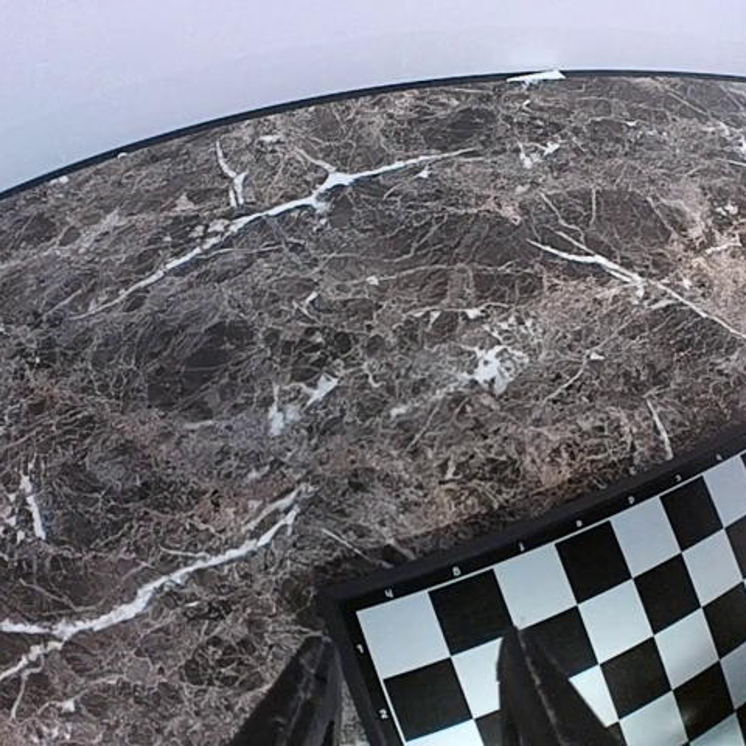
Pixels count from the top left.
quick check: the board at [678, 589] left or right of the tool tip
Right, I think.
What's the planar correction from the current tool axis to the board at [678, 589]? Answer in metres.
You'd move 0.132 m right and 0.103 m down.
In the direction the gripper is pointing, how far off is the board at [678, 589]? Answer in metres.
Roughly 0.103 m ahead of the tips.
